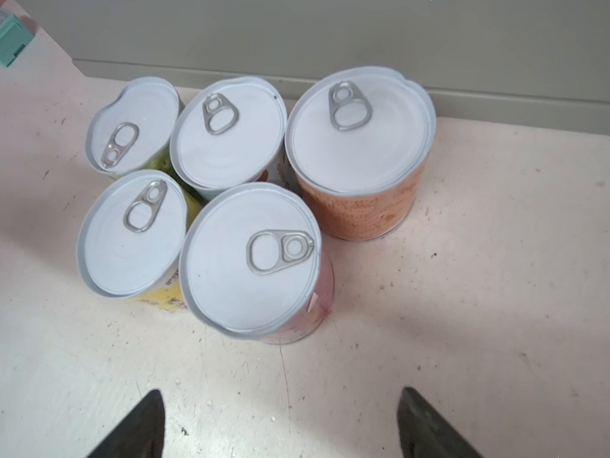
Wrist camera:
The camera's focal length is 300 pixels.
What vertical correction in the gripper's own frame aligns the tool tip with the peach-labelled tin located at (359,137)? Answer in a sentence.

The up/down offset of the peach-labelled tin located at (359,137) from the tool axis, in the gripper frame, is 60mm up.

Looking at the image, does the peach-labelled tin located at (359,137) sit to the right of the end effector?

yes

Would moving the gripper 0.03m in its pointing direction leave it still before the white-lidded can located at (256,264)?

yes

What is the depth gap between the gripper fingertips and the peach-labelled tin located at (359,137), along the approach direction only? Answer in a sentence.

The remaining forward travel before the fingers are even with the peach-labelled tin located at (359,137) is 96mm.

